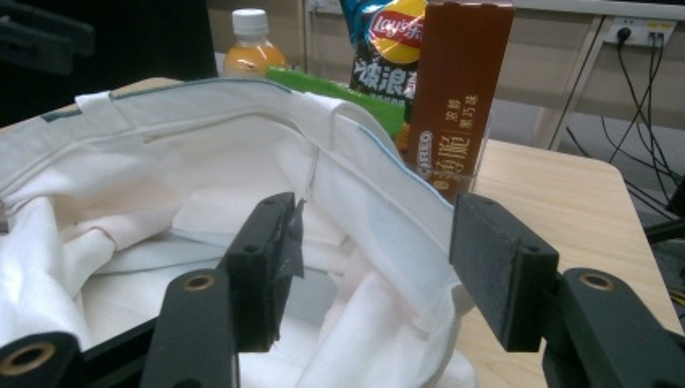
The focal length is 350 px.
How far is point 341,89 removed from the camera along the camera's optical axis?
0.253 m

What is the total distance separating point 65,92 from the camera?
121.6cm

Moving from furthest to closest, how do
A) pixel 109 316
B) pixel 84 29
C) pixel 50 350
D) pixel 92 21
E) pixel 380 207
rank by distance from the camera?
pixel 92 21, pixel 84 29, pixel 109 316, pixel 380 207, pixel 50 350

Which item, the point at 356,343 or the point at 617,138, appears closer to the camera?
the point at 356,343

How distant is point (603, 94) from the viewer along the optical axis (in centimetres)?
132.4

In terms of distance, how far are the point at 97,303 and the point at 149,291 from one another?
35 millimetres

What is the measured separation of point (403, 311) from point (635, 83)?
1.551 meters

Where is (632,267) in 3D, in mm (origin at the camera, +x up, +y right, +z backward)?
(-63, 252, -303)

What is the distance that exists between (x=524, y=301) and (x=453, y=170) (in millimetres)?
212

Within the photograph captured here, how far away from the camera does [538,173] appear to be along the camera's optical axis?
0.428 m

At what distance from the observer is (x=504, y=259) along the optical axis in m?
0.075

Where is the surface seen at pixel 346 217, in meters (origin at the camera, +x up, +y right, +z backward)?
(-0.014, 0.003, -0.218)

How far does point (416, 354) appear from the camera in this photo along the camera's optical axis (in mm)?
167

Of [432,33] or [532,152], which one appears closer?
[432,33]

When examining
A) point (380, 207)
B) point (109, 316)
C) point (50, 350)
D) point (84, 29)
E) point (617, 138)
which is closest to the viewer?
point (50, 350)

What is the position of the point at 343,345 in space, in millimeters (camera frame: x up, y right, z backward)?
(-71, 1, -166)

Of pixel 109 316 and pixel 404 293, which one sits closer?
pixel 404 293

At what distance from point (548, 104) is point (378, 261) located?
1550 millimetres

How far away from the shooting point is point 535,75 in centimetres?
139.7

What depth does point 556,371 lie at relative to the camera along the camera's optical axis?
0.218 ft

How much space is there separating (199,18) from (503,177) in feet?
4.221

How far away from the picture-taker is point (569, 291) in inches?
2.47

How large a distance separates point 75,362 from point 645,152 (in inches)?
92.39
